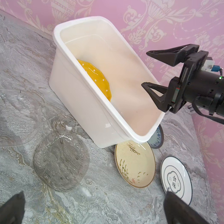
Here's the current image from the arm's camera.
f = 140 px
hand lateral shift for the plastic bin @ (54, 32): 83 mm to the left
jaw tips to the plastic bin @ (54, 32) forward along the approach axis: 305 mm
